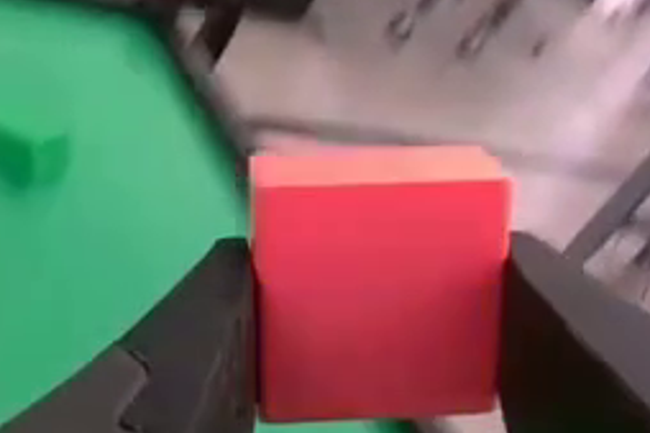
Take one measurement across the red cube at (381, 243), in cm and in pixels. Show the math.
Actual size: about 3.2 cm
Endpoints: (381, 147), (381, 416)
Size in the image = 416 - 147 = 269 px
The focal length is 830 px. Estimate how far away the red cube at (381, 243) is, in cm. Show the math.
Depth = focal length * actual size / size in the image = 830 * 3.2 / 269 = 9.9 cm
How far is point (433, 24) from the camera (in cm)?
399.0
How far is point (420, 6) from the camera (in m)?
3.68
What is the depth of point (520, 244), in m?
0.10
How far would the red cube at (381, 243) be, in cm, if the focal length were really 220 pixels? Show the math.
Depth = focal length * actual size / size in the image = 220 * 3.2 / 269 = 2.6 cm
